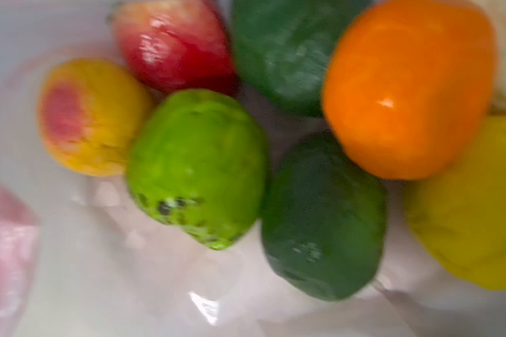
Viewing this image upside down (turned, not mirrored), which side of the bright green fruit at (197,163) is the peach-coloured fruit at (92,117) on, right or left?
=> right
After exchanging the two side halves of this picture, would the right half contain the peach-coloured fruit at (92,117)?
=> yes
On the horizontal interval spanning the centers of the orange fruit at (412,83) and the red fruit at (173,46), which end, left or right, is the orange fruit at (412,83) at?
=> right
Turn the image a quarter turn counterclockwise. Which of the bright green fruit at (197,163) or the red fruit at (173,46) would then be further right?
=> the bright green fruit
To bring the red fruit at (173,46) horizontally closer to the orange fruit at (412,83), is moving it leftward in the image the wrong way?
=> yes
